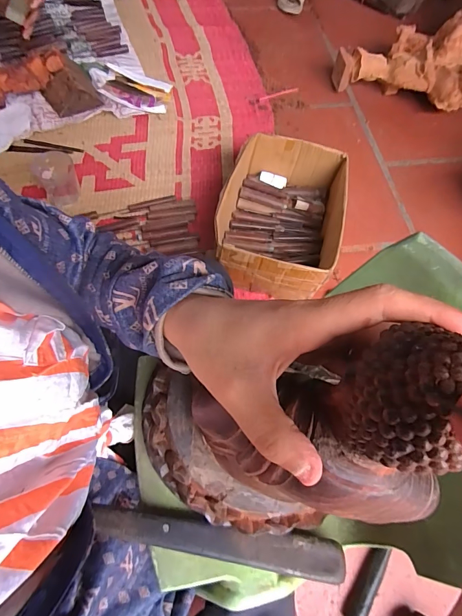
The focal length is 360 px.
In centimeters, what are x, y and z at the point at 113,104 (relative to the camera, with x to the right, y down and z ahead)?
(-31.9, -55.2, 93.5)

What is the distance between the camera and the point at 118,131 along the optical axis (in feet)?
3.04

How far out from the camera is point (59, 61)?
862mm

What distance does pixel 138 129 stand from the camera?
94.1 cm

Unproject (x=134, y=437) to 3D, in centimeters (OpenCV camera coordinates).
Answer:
(-12.3, 15.9, 45.8)

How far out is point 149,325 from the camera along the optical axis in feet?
0.75

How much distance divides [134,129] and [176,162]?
0.15m

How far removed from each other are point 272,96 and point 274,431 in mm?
1112

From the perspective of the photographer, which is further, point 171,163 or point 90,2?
point 90,2

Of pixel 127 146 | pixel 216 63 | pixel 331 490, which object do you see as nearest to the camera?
pixel 331 490

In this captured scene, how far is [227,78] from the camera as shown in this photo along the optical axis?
105.2 centimetres

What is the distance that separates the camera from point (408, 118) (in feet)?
3.69

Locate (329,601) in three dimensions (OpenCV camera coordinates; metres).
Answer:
(0.157, 0.475, 0.625)

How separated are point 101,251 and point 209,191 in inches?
26.07

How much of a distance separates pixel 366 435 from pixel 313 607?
0.65 metres

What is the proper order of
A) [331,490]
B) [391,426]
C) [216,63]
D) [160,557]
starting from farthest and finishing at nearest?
[216,63] > [160,557] > [331,490] > [391,426]

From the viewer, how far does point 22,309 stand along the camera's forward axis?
24.5 cm

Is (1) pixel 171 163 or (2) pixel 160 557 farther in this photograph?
(1) pixel 171 163

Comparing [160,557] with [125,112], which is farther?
[125,112]

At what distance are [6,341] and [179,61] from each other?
1.11 metres

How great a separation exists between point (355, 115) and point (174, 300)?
1.10 m

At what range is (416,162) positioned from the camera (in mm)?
1032

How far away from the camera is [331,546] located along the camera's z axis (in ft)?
1.35
